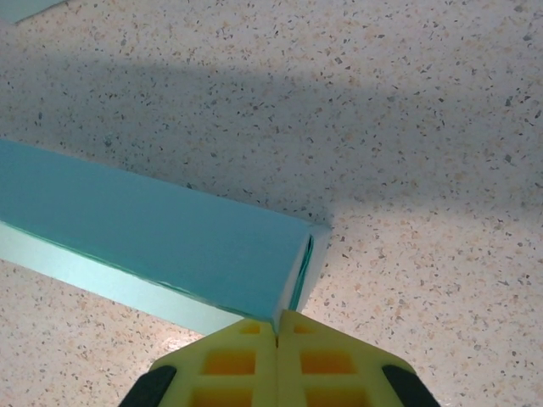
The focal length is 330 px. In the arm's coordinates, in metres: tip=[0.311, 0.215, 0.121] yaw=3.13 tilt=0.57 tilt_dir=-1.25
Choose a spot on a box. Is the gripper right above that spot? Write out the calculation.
Box: at (153, 238)
Where the gripper would land: (314, 278)
Gap right in the image ≈ -0.031 m
Gap up in the image ≈ 0.026 m
Image right, in the arm's axes = (cos(yaw), sin(yaw)) = (cos(3.13), sin(3.13)) = (-1.000, 0.012)
Image up, in the arm's axes = (-sin(yaw), cos(yaw)) = (-0.012, -1.000)
Move = gap right · image right + gap up · image up = -0.031 · (-1.000, 0.012) + 0.026 · (-0.012, -1.000) = (0.031, -0.026) m
Target = tip + move = (0.311, 0.215) + (0.031, -0.026) = (0.342, 0.189) m
Length of the move = √(0.031² + (-0.026)²) = 0.040 m
Lined up (within 0.02 m)? 0.040 ≥ 0.02, so no
